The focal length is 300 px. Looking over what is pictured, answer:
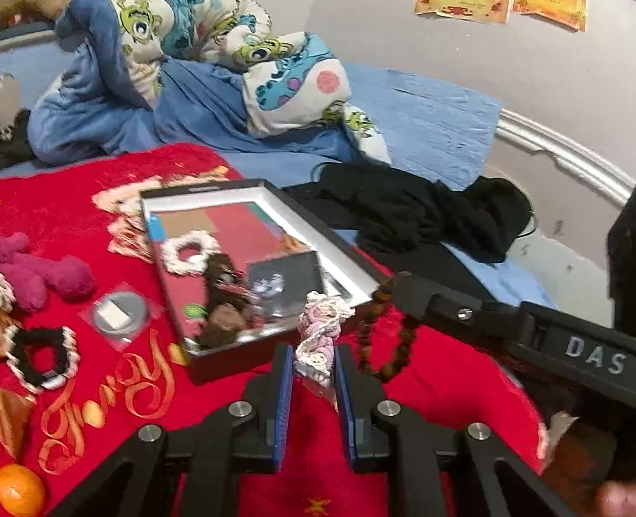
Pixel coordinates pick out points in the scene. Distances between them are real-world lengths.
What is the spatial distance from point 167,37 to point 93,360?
958 millimetres

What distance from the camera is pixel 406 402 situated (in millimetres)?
222

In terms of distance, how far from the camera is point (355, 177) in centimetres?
59.5

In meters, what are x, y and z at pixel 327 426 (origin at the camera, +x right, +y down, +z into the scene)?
(0.008, 0.119, 0.189)

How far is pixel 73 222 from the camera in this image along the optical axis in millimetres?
337

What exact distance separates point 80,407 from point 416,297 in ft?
0.77

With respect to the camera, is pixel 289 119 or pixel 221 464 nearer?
pixel 221 464

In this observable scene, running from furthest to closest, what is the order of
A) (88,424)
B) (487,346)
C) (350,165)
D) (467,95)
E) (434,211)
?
1. (467,95)
2. (350,165)
3. (434,211)
4. (88,424)
5. (487,346)

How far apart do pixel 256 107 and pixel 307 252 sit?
732 mm

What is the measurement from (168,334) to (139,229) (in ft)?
0.67

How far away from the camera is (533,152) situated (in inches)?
25.09

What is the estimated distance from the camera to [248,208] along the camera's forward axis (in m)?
0.45

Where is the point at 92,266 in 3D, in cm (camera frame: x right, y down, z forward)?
(-25.7, 0.6, 27.0)

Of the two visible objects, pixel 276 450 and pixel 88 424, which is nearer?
pixel 276 450

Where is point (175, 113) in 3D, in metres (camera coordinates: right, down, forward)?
(-0.413, -0.432, 0.733)

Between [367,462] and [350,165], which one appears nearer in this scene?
[367,462]

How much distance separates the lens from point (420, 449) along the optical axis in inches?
2.34

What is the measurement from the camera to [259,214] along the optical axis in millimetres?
444

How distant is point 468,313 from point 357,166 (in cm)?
55.1

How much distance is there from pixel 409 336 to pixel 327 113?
901mm

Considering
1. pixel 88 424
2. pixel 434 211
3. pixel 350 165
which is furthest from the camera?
pixel 350 165

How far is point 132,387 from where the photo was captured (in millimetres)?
174

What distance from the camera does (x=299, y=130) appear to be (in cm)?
92.0
